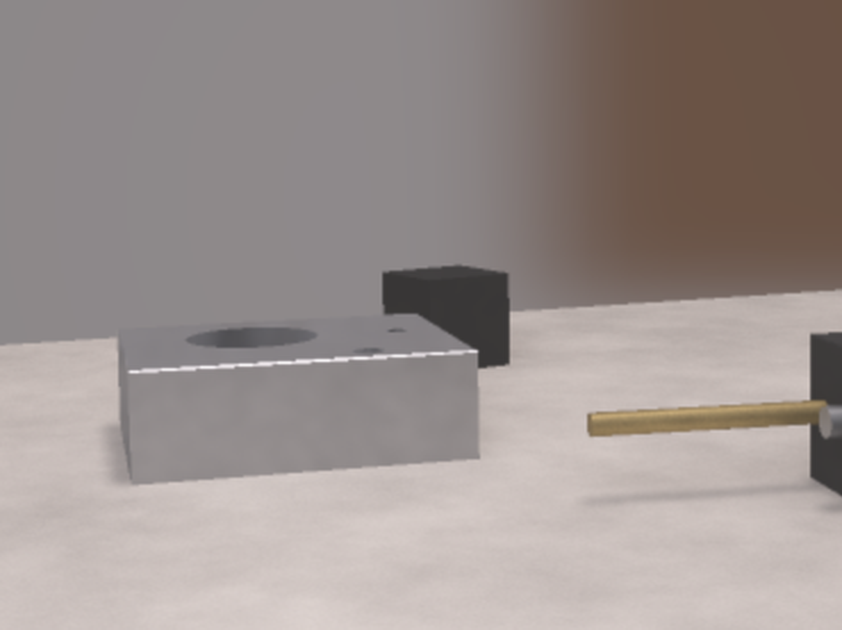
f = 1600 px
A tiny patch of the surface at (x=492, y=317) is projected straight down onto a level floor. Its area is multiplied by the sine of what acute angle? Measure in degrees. 0
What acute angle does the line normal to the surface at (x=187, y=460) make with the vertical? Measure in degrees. 90
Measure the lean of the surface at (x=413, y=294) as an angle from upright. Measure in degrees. 0
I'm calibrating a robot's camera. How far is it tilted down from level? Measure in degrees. 8
